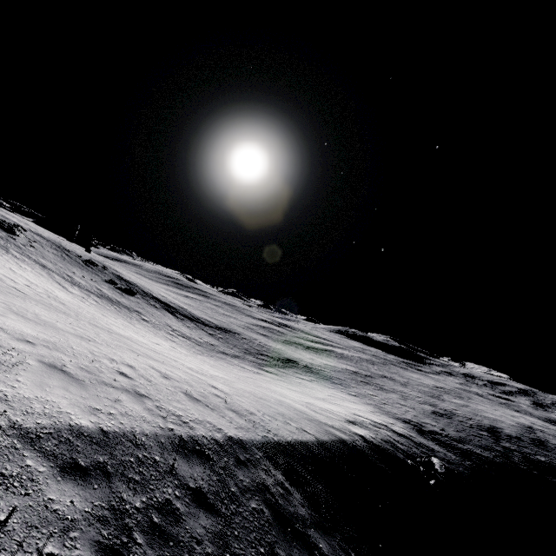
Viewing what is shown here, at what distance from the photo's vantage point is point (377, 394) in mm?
42562

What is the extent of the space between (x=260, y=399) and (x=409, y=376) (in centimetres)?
7402

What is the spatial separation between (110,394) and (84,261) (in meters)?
45.3

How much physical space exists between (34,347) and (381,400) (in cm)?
4232

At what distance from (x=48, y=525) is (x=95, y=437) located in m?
1.49

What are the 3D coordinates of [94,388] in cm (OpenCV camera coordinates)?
(-403, 243, 609)

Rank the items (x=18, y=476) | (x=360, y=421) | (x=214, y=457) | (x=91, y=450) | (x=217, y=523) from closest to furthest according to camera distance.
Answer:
(x=18, y=476) < (x=91, y=450) < (x=217, y=523) < (x=214, y=457) < (x=360, y=421)

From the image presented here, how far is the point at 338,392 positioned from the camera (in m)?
36.2

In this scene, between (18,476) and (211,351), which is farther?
(211,351)

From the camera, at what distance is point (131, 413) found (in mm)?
5898

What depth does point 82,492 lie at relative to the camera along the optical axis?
3820mm

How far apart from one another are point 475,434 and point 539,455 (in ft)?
28.7

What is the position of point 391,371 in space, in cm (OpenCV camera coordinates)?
(3053, 2515, 7488)

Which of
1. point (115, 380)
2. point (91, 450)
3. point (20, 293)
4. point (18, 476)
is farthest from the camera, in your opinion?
point (20, 293)

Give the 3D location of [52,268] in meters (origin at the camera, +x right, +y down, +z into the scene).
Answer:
(-23.75, -1.05, 29.28)

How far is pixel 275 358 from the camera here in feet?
150

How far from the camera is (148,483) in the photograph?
4.69 meters

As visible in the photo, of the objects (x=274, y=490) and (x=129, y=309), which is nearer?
(x=274, y=490)

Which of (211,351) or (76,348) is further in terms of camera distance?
(211,351)

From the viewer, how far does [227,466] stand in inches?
259

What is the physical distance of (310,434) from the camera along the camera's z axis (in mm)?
12633

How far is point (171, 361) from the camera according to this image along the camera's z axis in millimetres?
13781

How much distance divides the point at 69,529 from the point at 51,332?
6.69 metres
